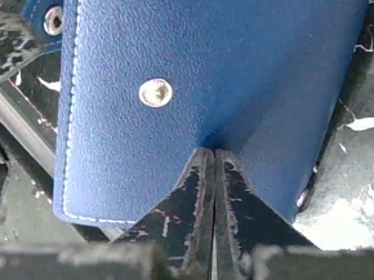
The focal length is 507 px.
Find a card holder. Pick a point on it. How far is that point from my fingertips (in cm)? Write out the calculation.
Where the fingertips would meet: pixel (215, 164), depth ≈ 14.9 cm
Card holder: pixel (217, 3), depth ≈ 12.7 cm
Ahead = object depth - fingertip depth = 12.7 - 14.9 = -2.2 cm
Right of the fingertips ≈ 0.1 cm
Down from the fingertips ≈ -4.3 cm
Total distance = √(ahead² + right² + down²) = √((-2.2)² + 0.1² + (-4.3)²) = 4.8 cm
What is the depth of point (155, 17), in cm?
12.8
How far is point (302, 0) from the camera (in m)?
0.130
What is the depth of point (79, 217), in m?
0.155
